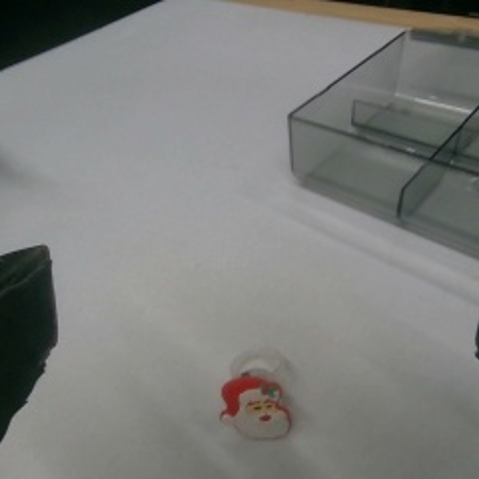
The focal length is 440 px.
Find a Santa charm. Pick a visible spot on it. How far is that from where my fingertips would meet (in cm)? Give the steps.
Where the fingertips would meet: pixel (255, 264), depth ≈ 11.2 cm
Santa charm: pixel (254, 414), depth ≈ 13.9 cm
Ahead = object depth - fingertip depth = 13.9 - 11.2 = 2.7 cm
Right of the fingertips ≈ 0.2 cm
Down from the fingertips ≈ 5.0 cm
Distance = sqrt(ahead^2 + right^2 + down^2) = sqrt(2.7^2 + 0.2^2 + 5.0^2) = 5.7 cm
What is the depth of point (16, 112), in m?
0.360
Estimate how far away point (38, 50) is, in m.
0.504
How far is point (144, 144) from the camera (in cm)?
29.8
